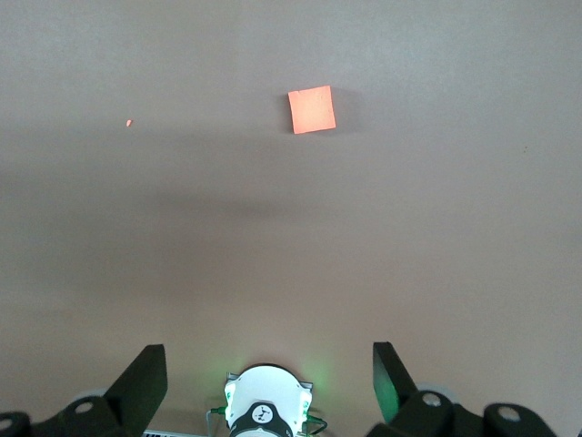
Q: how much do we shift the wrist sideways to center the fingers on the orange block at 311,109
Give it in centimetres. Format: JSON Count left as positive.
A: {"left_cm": -4.2}
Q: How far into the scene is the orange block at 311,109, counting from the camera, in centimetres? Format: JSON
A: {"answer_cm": 53.7}
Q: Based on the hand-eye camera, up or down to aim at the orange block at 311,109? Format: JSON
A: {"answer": "up"}
